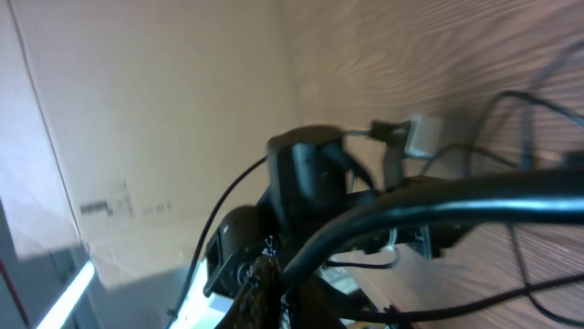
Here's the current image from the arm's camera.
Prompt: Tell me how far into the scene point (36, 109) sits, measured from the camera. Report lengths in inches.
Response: around 30.3 in

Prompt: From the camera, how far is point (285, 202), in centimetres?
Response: around 25.4 cm

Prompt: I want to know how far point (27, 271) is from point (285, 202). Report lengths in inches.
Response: around 154.9 in

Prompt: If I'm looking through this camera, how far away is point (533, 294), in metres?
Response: around 0.282 m

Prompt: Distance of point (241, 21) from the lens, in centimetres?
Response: around 83.8 cm

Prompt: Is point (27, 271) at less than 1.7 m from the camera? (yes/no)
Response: no

